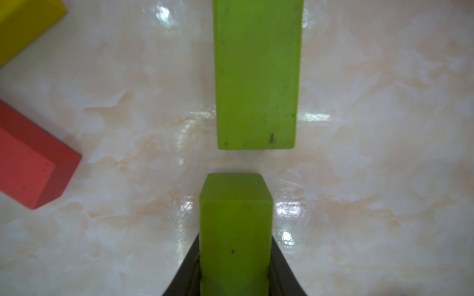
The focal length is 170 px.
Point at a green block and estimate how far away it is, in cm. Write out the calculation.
Pixel: (231, 245)
Edge pixels: (199, 234), (271, 234)
Apparent span = 271 - 199 = 72 px
Physical span ≈ 2.9 cm
Depth = focal length · physical span / apparent span = 170 · 2.9 / 72 = 6.8 cm
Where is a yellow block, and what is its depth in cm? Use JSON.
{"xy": [38, 13], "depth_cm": 7.3}
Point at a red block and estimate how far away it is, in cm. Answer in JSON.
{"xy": [38, 162], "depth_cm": 8.1}
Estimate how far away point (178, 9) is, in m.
0.079
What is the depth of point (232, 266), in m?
0.068
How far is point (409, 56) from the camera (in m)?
0.082
